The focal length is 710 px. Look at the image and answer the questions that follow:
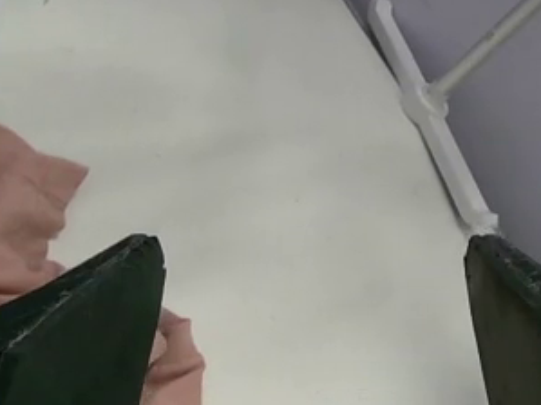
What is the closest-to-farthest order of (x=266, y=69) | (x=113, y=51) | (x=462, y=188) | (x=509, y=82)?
(x=113, y=51) < (x=266, y=69) < (x=462, y=188) < (x=509, y=82)

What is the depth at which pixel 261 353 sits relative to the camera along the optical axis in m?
0.53

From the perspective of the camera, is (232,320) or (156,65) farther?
(156,65)

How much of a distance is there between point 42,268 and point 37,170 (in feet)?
0.23

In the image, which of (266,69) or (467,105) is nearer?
(266,69)

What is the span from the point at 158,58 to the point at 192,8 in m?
0.10

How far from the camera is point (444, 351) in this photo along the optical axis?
2.176 ft

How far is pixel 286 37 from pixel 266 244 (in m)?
0.30

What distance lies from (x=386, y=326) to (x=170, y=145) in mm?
245

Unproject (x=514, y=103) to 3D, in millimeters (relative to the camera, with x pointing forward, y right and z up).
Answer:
(874, 312, 126)

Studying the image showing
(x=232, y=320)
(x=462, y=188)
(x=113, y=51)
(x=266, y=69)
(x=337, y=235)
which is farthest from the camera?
(x=462, y=188)

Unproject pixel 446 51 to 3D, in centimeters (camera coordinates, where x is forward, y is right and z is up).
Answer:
(92.3, 23.5, 20.2)

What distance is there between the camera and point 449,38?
917 mm

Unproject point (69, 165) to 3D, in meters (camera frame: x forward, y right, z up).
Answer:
(0.492, -0.134, 0.026)

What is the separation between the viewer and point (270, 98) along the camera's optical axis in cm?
70.7

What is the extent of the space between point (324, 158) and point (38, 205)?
322mm

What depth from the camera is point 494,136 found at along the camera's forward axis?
2.948 feet

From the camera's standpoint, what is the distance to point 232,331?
519 mm

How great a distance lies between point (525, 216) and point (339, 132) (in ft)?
1.00

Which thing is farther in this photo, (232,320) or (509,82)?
(509,82)

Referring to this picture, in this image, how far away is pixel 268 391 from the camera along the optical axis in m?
0.51

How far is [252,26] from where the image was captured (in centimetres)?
75.6

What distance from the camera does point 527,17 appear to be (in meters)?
0.76
